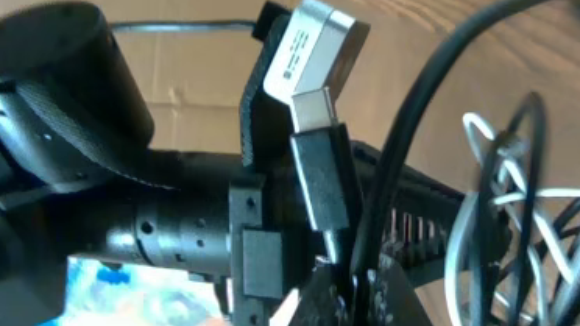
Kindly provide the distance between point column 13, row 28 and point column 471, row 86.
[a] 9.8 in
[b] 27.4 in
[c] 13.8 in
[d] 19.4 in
c
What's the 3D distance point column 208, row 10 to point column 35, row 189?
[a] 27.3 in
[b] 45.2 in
a
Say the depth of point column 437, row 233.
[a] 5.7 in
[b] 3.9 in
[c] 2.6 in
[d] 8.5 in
d
